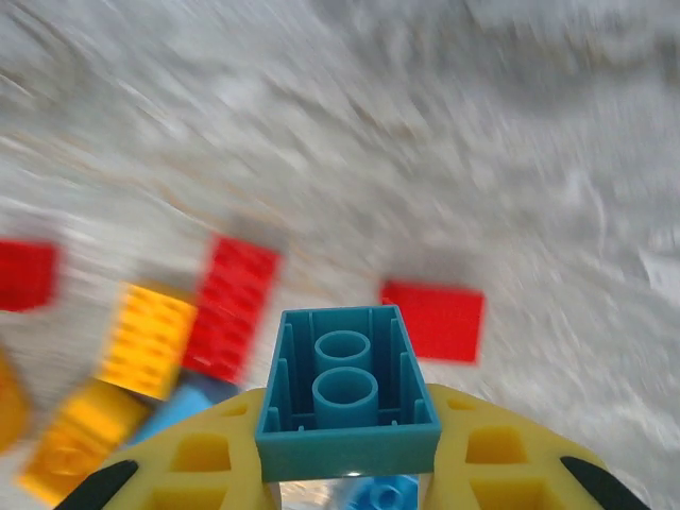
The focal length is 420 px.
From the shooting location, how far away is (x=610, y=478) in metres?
0.057

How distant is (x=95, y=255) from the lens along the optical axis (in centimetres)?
20.6

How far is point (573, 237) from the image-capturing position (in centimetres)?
20.5

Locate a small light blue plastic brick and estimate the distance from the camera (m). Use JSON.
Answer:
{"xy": [345, 388], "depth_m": 0.093}

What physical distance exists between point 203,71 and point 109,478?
190 millimetres

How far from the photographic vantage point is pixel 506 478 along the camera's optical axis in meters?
0.058

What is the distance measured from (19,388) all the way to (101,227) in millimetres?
90

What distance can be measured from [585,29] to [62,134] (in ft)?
0.858

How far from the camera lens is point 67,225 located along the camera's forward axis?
205 millimetres

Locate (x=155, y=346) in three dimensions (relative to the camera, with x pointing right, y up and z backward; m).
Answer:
(-0.085, -0.042, -0.189)

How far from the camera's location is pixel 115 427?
192 millimetres

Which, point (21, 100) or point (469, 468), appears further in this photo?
point (21, 100)

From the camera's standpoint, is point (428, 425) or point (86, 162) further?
point (86, 162)

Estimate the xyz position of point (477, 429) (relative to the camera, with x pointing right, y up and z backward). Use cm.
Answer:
(2.3, -3.0, -7.1)

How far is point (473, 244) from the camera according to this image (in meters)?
0.206

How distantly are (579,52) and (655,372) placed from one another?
0.541ft

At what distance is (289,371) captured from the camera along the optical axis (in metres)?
0.101

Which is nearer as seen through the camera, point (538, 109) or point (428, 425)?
point (428, 425)
